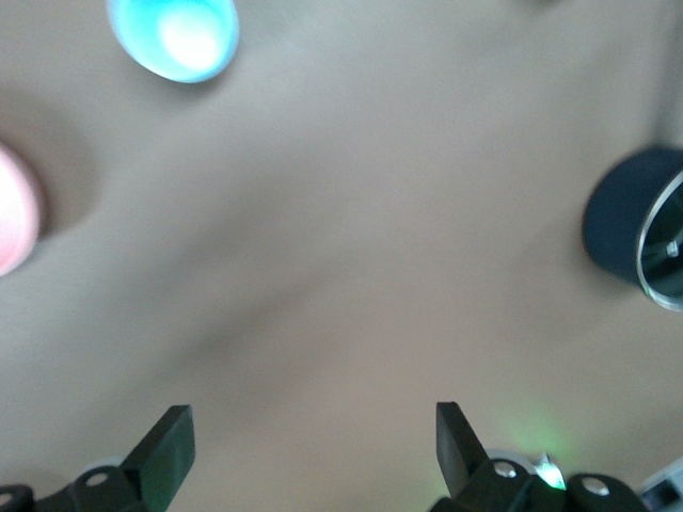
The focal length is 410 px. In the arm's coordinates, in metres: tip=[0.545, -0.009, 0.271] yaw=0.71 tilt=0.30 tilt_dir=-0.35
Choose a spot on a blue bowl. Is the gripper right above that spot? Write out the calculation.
Blue bowl: pixel (184, 40)
Spot straight below the gripper: (289, 217)
Gap right in the image ~ -0.080 m
Gap up in the image ~ 0.162 m
Image right, in the arm's axes = (cos(yaw), sin(yaw)) = (cos(0.71), sin(0.71)) = (0.758, 0.652)
Image up, in the arm's axes = (-sin(yaw), cos(yaw)) = (-0.652, 0.758)
Move = gap right * image right + gap up * image up = -0.080 * (0.758, 0.652) + 0.162 * (-0.652, 0.758) = (-0.166, 0.071) m
Goal = tip + move = (0.545, -0.009) + (-0.166, 0.071) = (0.379, 0.062) m
Distance to move = sqrt((-0.166)**2 + 0.071**2) = 0.181 m
Lined up (within 0.02 m)? 0.181 >= 0.02, so no
